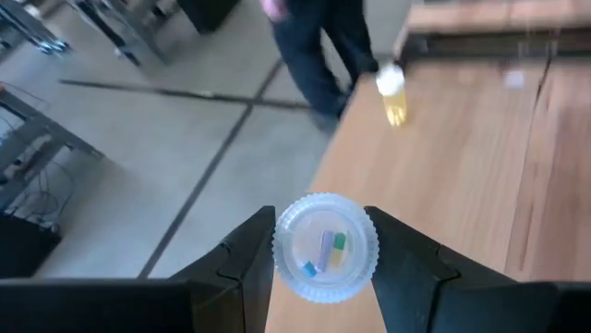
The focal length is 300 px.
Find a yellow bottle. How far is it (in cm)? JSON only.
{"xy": [391, 77], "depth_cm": 30.3}
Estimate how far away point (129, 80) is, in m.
3.065
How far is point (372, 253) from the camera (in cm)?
8.8
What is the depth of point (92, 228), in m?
2.036
